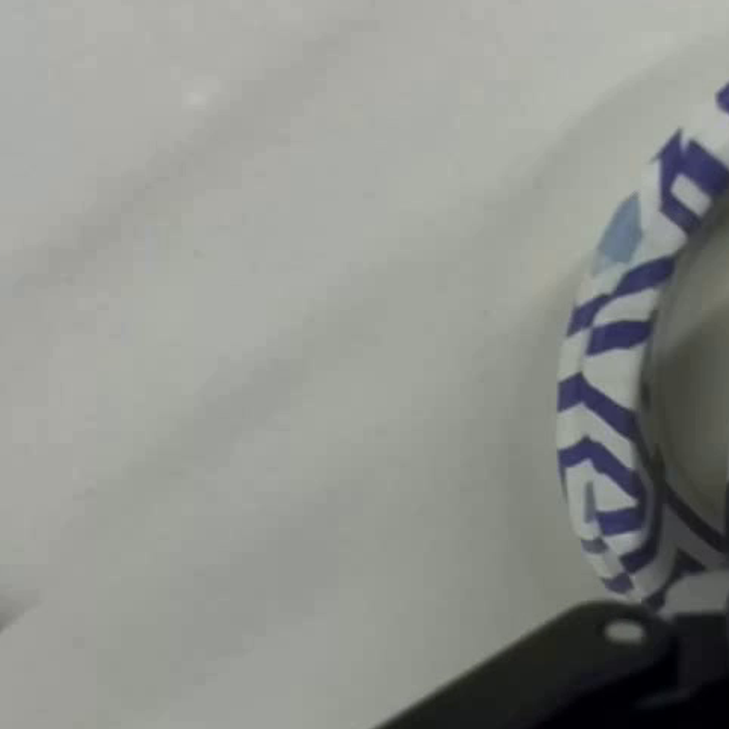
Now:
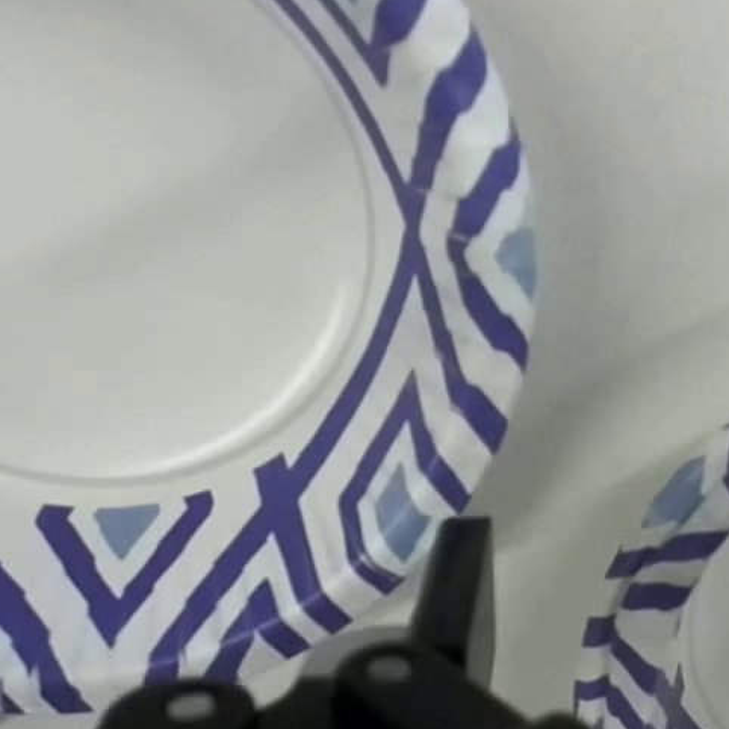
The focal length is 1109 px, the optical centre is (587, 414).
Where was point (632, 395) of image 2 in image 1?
[561, 182]
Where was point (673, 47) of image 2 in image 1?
out of view
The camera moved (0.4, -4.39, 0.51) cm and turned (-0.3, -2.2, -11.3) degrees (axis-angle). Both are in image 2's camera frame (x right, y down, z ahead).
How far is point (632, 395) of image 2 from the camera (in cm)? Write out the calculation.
Same point in image 1: (561, 182)
Lens distortion: small
With the camera's turn undone = (561, 182) rotated by (0.3, 2.2, 11.3) degrees = (650, 179)
Disparity in y = 179 − 395 = -216 px
Pixels from centre = 179 − 414 = -235 px
Depth = (focal length × move down − pixels from centre × move ahead) ÷ disparity = (1109 × (-4.39) − (-235) × 0.51) ÷ (-216) = (-4868.51 − (-119.85)) ÷ (-216) = -4748.66 ÷ (-216) = 22.0 cm
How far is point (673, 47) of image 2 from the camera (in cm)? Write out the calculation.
Same point in image 1: out of view, so can't triangulate
Depth by eye ≈ 19.2 cm
